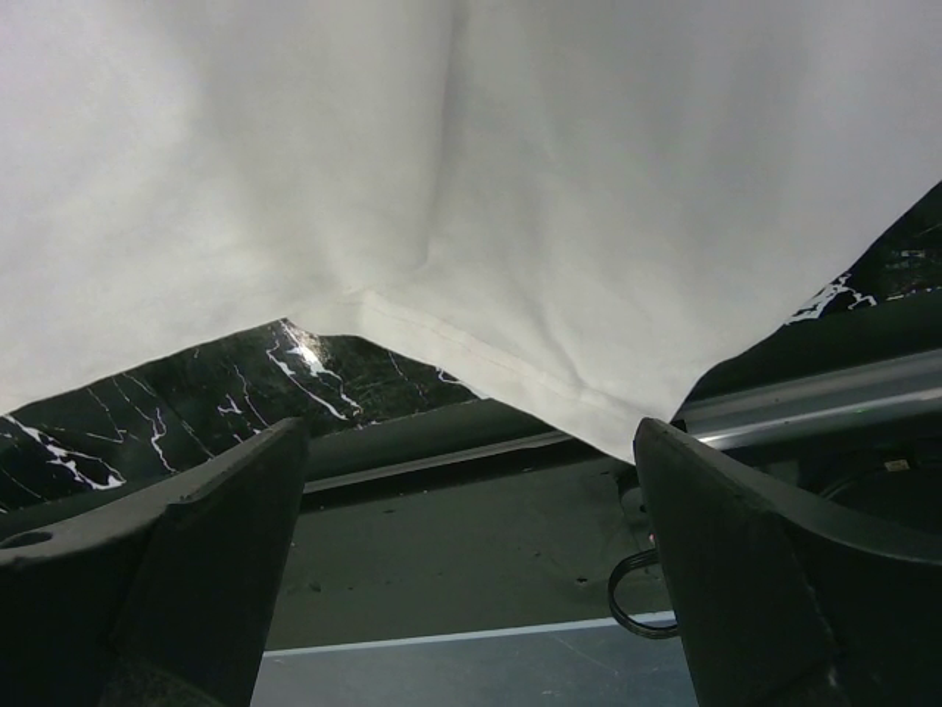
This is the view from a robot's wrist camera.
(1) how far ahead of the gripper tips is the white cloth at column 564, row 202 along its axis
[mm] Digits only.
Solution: 68
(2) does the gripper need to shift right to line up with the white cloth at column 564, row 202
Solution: yes
